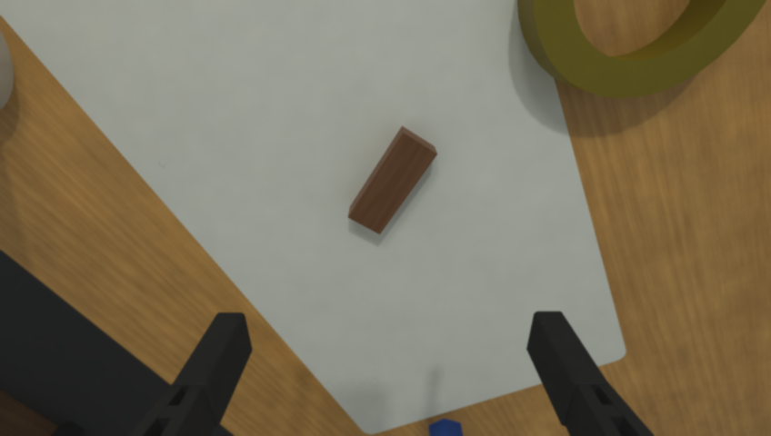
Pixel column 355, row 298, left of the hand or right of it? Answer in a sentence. To bring the tool in line with pixel column 355, row 298, nudge it left.
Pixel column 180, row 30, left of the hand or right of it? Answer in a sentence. To bring the tool in line with pixel column 180, row 30, nudge it left.
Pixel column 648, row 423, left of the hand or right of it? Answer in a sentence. To bring the tool in line with pixel column 648, row 423, nudge it right.
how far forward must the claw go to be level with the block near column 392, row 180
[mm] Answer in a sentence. The along-axis distance from the fingertips to the block near column 392, row 180 works out to 120 mm.
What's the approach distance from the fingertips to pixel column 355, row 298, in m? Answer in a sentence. Projected onto the approach axis, the distance from the fingertips to pixel column 355, row 298 comes to 0.141 m.
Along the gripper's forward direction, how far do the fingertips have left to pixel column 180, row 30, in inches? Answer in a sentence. The approach-axis offset between the TCP and pixel column 180, row 30 is 5.2 in.
